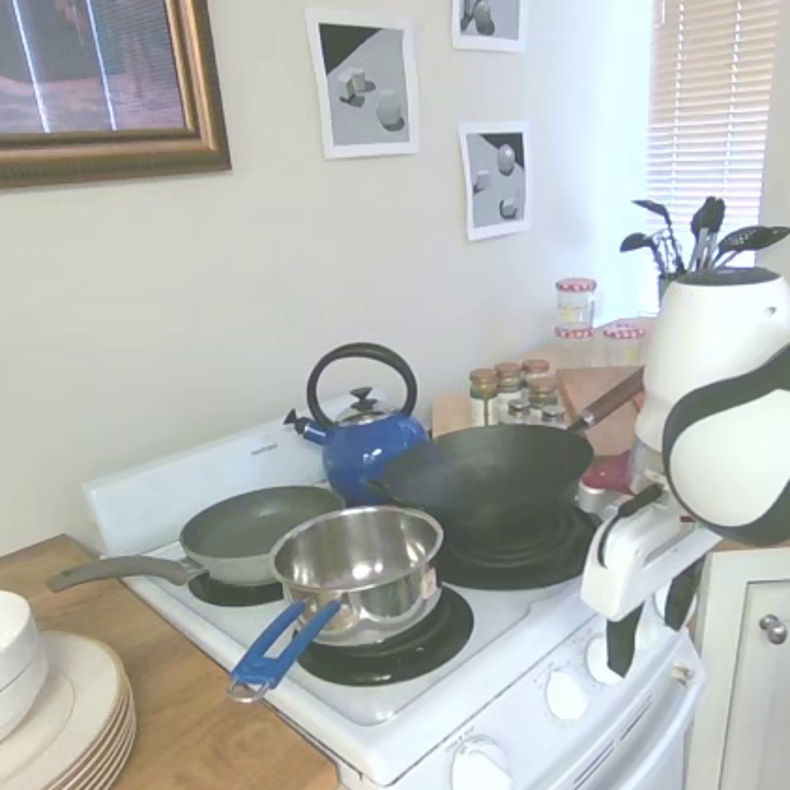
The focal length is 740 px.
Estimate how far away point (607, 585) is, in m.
0.554
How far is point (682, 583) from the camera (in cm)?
67.0
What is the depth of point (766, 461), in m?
0.395
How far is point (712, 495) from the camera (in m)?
0.419
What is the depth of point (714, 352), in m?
0.497
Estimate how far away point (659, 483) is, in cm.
55.7
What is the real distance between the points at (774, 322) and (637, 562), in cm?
19.4
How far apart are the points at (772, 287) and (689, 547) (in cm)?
22.6
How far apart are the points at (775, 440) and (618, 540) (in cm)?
17.5
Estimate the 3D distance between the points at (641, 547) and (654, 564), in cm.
3.8
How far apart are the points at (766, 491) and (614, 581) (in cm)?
17.3
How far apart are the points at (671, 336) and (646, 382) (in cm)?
4.6
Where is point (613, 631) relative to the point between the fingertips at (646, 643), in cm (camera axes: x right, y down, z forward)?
-4.1, -2.0, -4.1
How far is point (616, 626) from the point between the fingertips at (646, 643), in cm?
6.9
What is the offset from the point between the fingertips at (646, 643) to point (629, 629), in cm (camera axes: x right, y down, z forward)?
-3.3, -2.7, -6.1
